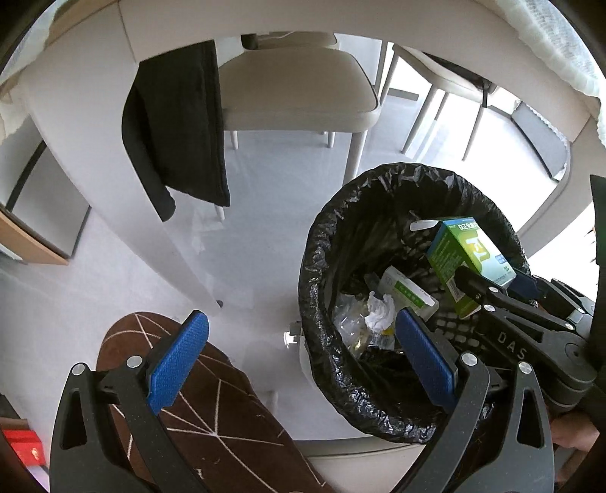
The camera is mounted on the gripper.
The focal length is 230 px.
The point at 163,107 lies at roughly 12.6in from the camera.
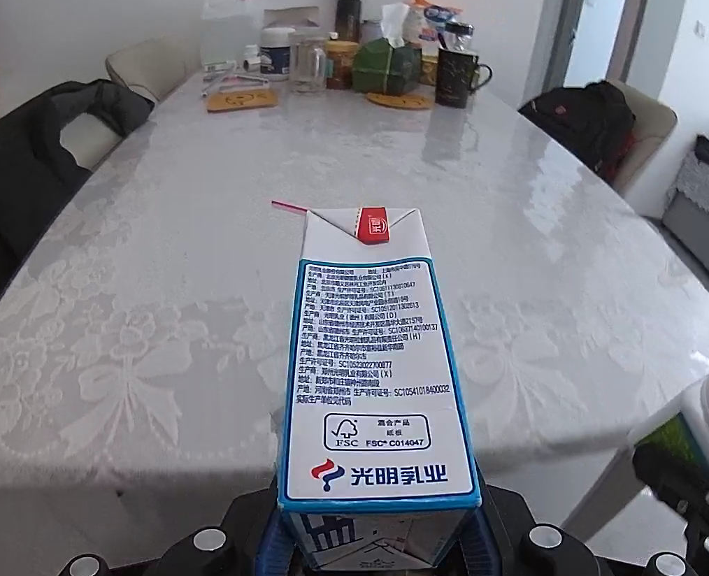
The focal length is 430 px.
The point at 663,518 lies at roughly 34.0in from the camera.
